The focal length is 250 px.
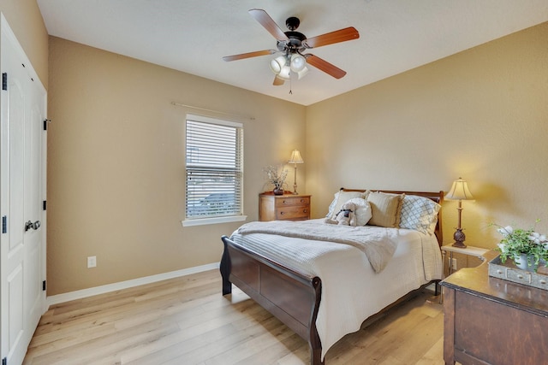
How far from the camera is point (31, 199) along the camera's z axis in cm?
198

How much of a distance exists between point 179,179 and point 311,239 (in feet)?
6.89

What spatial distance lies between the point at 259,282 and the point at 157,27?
8.67ft

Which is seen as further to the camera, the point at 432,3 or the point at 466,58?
the point at 466,58

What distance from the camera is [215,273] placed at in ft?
11.4

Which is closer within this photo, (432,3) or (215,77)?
(432,3)

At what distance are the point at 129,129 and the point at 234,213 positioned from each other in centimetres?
184

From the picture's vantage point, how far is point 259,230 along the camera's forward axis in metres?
2.53

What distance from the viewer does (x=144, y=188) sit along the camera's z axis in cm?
312

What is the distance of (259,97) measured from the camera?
4.19m

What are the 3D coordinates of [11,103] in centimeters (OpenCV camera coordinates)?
(-165, -50, 155)

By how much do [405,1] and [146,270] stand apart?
3914mm

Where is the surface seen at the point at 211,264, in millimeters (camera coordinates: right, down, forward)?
(-932, 1217, 3662)

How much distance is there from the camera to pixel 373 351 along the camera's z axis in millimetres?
1878

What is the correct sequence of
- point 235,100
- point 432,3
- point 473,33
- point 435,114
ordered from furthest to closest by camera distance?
point 235,100 > point 435,114 > point 473,33 > point 432,3

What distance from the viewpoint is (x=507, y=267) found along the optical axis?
1489 mm

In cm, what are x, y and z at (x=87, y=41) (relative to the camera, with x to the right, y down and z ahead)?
(-202, -153, 268)

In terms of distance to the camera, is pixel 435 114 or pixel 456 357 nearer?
pixel 456 357

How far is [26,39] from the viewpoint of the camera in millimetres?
1826

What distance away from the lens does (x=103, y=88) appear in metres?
2.86

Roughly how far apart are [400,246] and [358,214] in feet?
2.23

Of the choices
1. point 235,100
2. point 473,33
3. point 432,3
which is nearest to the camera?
point 432,3

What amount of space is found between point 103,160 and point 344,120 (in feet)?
11.5
